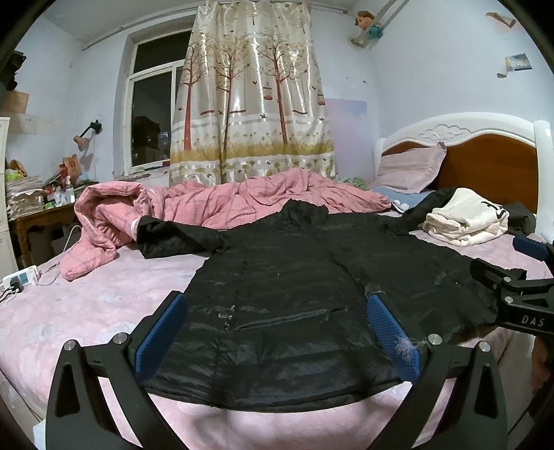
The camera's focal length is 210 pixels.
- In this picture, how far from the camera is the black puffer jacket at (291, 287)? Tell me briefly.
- From the viewpoint of this photo, the black puffer jacket at (291, 287) is 300 millimeters away.
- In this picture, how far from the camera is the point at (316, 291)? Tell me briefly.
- From the viewpoint of this photo, the point at (316, 291) is 279 millimeters away.
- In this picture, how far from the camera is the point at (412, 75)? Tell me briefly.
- From the viewpoint of this photo, the point at (412, 75) is 949 millimeters away.
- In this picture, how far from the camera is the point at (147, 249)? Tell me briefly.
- From the viewpoint of this photo, the point at (147, 249) is 522 millimeters away.
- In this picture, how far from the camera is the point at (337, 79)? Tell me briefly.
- From the viewpoint of this photo, the point at (337, 79) is 1404 millimeters away.
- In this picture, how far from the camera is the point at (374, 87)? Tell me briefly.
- From the viewpoint of this photo, the point at (374, 87) is 1432 millimeters away.
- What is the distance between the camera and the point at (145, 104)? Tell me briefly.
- The point at (145, 104) is at a depth of 1391 millimeters.
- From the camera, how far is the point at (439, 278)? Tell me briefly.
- The z-distance from the camera to the point at (439, 278) is 258 millimeters.
